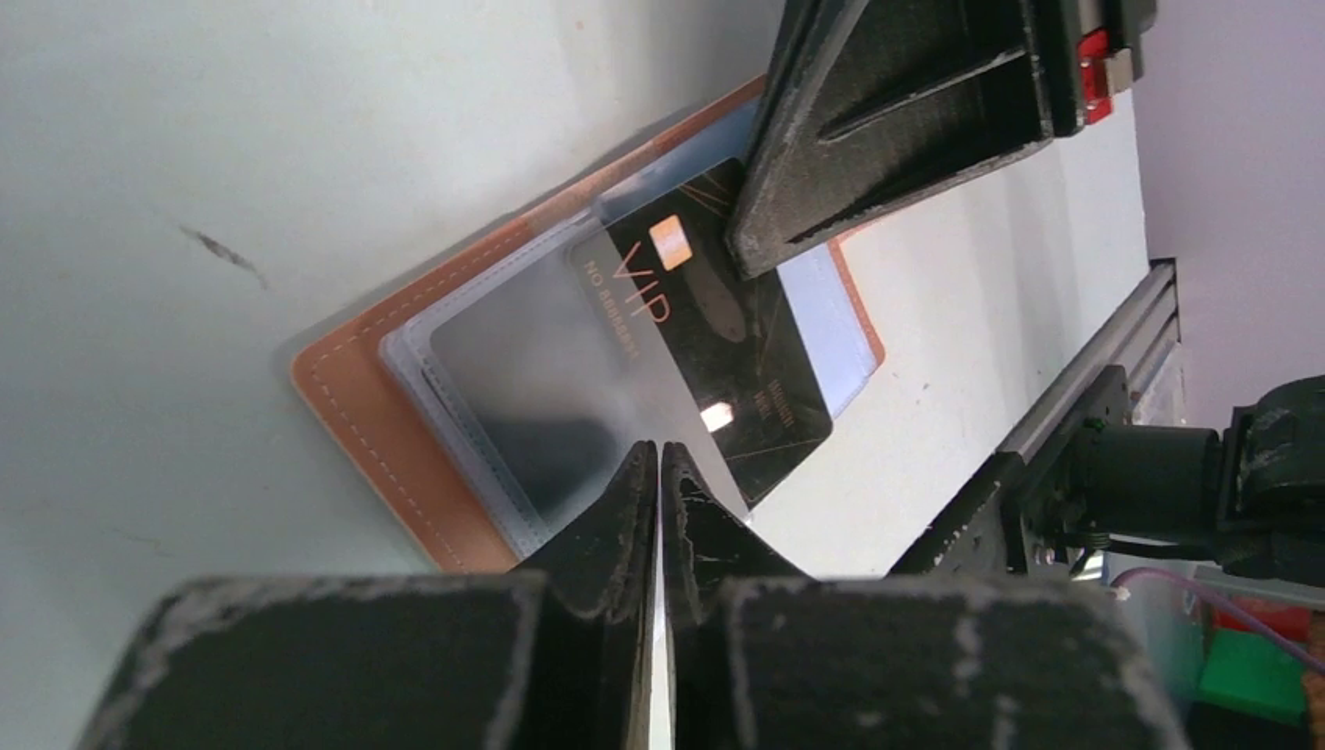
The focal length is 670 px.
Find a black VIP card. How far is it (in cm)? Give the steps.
Pixel: (724, 319)
Endpoints: (660, 199), (765, 494)
Size in the image = sqrt((765 - 660)**2 + (494 - 199)**2) = 313 px
Real size ~ 8.2 cm
Depth = focal length * real size / size in the image = 670 * 8.2 / 313 = 17.6 cm
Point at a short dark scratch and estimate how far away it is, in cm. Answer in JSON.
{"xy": [208, 242], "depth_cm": 11.0}
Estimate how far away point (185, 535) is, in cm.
10.8
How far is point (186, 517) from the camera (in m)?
0.108
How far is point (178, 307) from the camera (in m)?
0.108
